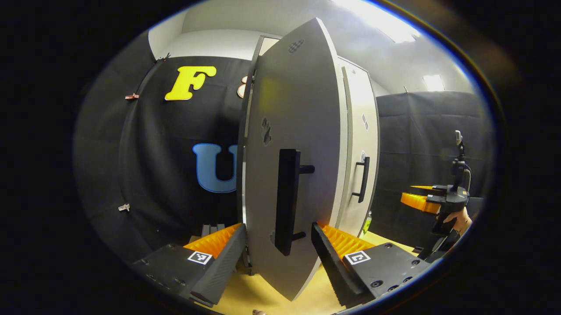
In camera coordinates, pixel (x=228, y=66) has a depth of 0.727m.
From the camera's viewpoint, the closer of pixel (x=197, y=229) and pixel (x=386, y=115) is pixel (x=197, y=229).
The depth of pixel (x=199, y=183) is 0.704m.
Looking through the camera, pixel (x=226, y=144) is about 0.777m away.
